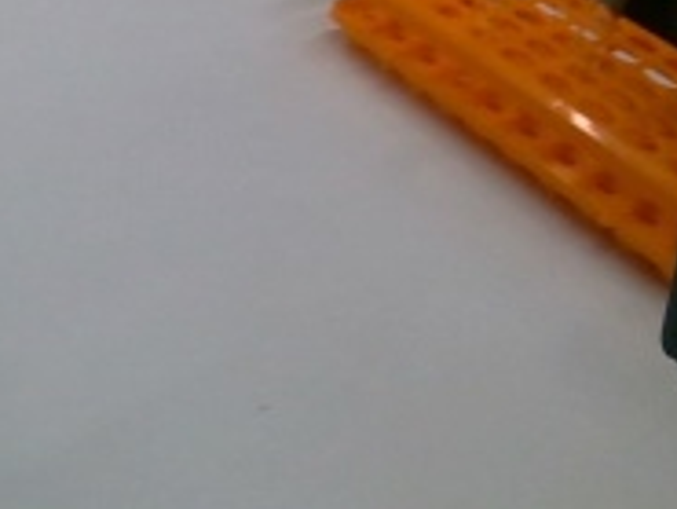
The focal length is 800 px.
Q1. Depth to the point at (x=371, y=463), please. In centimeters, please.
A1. about 27.0 centimeters

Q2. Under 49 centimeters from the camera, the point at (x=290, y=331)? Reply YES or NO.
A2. YES

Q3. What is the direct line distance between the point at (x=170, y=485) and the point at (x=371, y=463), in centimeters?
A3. about 6.8 centimeters

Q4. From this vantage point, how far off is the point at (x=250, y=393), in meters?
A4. about 0.272 meters

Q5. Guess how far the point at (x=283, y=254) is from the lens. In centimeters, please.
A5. about 32.3 centimeters

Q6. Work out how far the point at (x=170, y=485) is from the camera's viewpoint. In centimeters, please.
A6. about 24.0 centimeters

